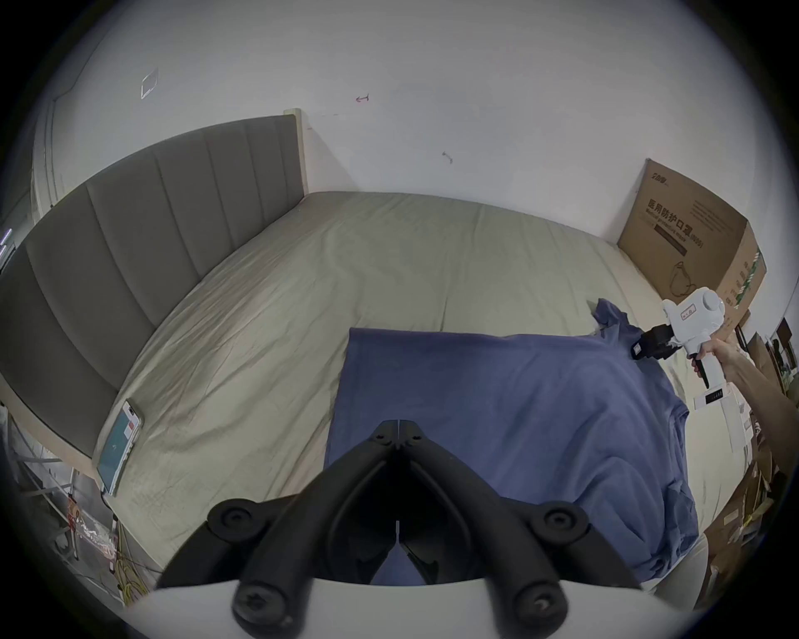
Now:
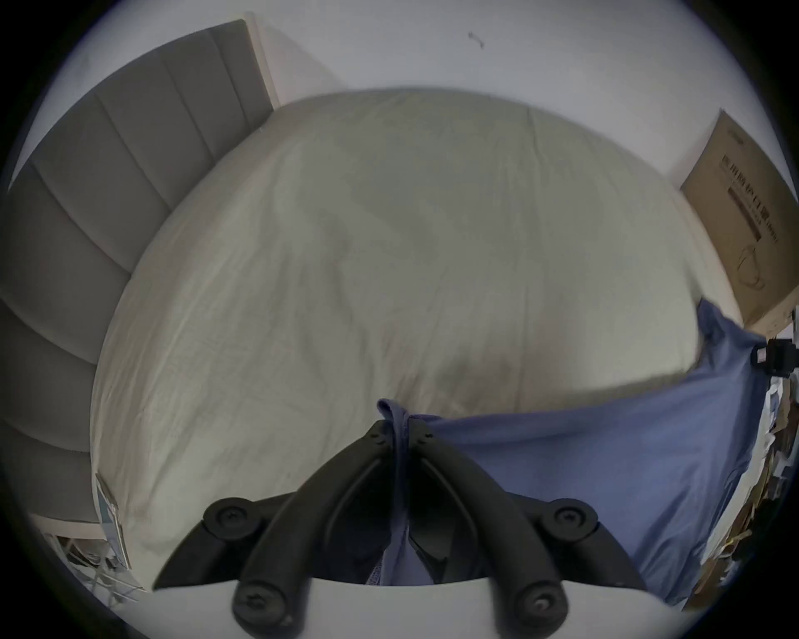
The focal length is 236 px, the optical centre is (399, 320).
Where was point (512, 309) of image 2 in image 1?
[441, 304]
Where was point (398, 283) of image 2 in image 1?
[389, 293]
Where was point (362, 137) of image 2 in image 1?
[371, 227]
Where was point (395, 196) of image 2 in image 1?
[389, 260]
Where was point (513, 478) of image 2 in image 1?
[444, 367]
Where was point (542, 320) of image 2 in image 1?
[457, 309]
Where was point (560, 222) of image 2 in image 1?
[476, 271]
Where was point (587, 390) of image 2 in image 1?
[484, 336]
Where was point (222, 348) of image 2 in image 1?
[298, 314]
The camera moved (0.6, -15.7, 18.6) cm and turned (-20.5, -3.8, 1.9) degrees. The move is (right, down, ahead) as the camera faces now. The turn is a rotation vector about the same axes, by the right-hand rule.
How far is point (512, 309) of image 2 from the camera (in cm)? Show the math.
In image 1: (441, 304)
Lens distortion: too large to triangulate
Depth by eye ≈ 16.9 cm
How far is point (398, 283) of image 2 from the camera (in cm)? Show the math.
In image 1: (389, 293)
Lens distortion: small
Corrected for the turn = (389, 293) rotated by (20.5, 3.8, -1.9) degrees = (402, 200)
Parallax in y = 200 − 283 = -83 px
Pixels from centre = 200 − 320 = -120 px
Depth = (focal length × move down − pixels from centre × move ahead) / parallax = (236 × (-15.7) − (-120) × 18.6) / (-83) = (-3705.2 − (-2232)) / (-83) = -1473.2 / (-83) = 17.7 cm
